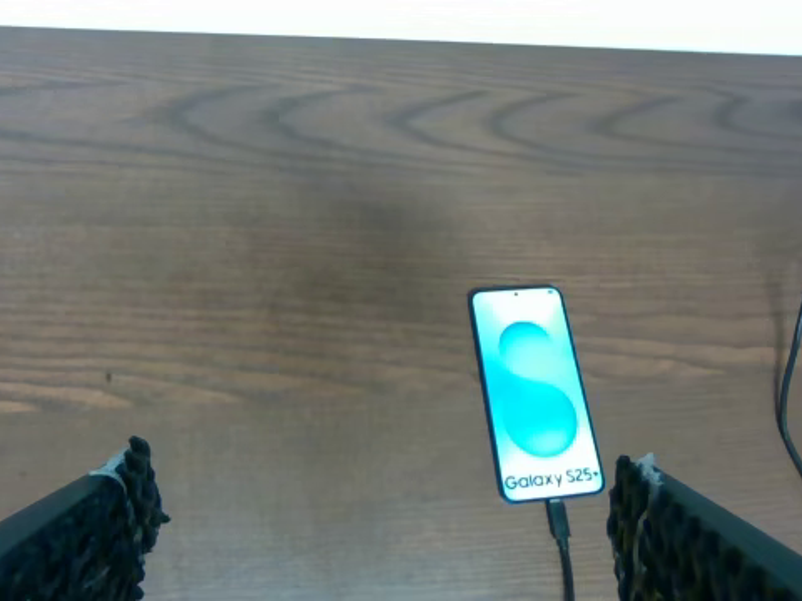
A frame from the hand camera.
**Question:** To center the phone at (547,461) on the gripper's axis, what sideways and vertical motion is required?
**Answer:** right by 110mm, down by 195mm

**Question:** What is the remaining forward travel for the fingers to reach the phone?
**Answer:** 220mm

